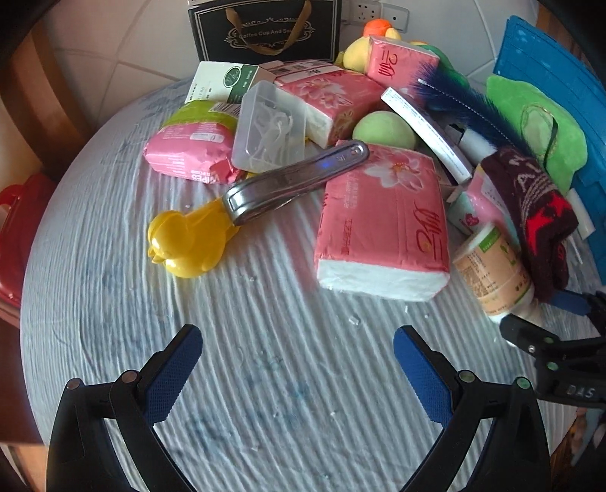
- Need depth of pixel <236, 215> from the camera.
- 0.149 meters.
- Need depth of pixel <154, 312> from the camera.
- 0.143 meters.
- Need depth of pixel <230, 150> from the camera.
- 0.175 meters.
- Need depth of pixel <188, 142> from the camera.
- 0.175 meters.
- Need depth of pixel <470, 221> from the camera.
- 0.162 meters.
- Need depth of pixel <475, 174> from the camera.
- 0.150 meters.
